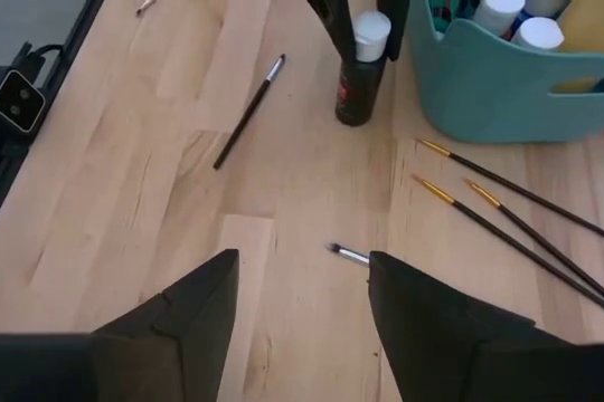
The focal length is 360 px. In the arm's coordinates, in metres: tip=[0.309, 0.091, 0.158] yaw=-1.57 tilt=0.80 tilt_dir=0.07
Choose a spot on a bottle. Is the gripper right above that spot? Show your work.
Bottle: pixel (357, 89)
Where the gripper would land: (306, 328)
Error right in the image ≈ 0.044 m
Error up in the image ≈ 0.167 m
Image right, in the arm's axes = (cos(yaw), sin(yaw)) = (cos(-1.57), sin(-1.57)) = (0.001, -1.000)
Image up, in the arm's axes = (-sin(yaw), cos(yaw)) = (1.000, 0.001)
Move = error right × image right + error up × image up = 0.044 × (0.001, -1.000) + 0.167 × (1.000, 0.001) = (0.167, -0.044) m
New position = tip + move = (0.309, 0.091) + (0.167, -0.044) = (0.476, 0.047) m
Distance to move = √(0.167² + (-0.044)²) = 0.173 m
Lined up (within 0.02 m)? 0.173 ≥ 0.02, so no
